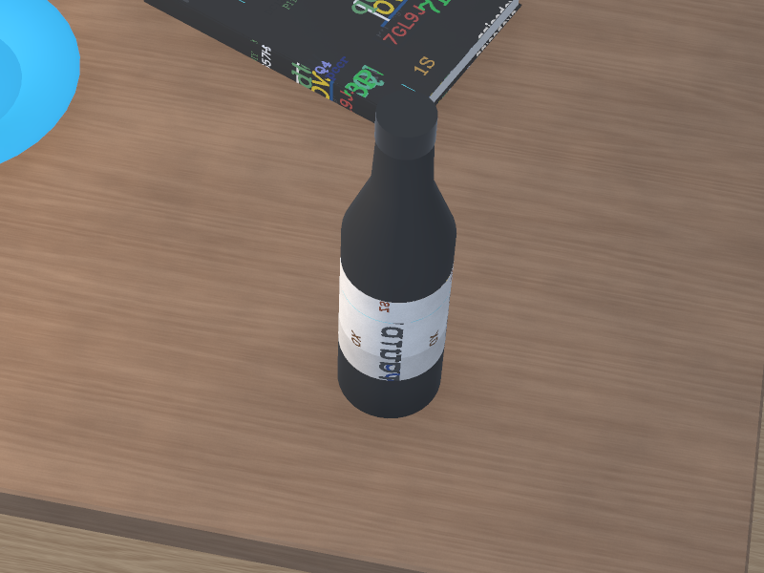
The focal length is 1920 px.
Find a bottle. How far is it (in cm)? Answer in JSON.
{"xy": [396, 267], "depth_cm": 97.6}
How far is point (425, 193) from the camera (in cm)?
95.4
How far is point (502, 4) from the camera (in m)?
1.26
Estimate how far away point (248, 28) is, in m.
1.24
